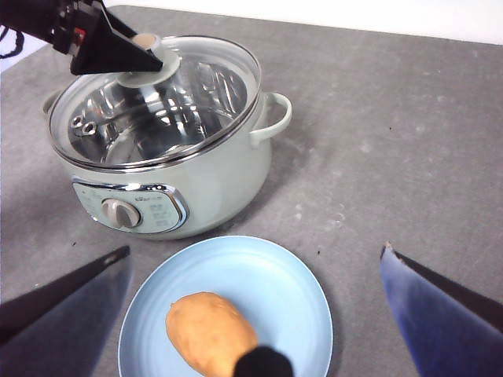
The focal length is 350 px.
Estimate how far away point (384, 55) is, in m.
0.648
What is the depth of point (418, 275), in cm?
10.8
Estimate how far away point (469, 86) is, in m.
0.566
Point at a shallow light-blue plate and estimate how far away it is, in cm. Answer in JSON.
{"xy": [268, 283], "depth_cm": 38.0}
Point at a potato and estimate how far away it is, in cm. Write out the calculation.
Pixel: (207, 329)
Edge pixels: (177, 301), (237, 360)
Span in pixels = √((237 - 177)² + (360 - 301)²) = 84 px
Physical span ≈ 7.6 cm
Depth = focal length · physical span / span in pixels = 350 · 7.6 / 84 = 31.7 cm
